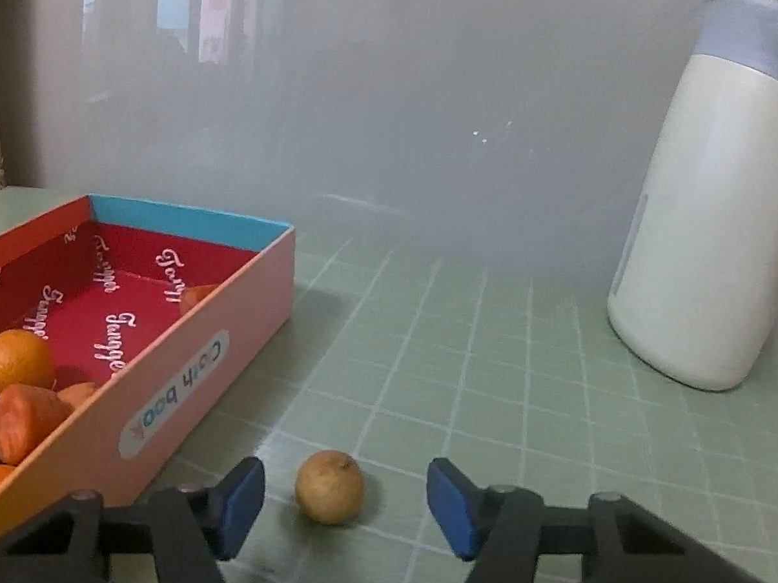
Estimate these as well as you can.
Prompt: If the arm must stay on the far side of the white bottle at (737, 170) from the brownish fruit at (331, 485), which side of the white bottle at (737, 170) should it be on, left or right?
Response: Right.

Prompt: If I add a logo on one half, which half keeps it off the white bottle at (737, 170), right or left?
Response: Left.

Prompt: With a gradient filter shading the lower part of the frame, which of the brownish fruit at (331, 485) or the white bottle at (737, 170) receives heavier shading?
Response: The brownish fruit.

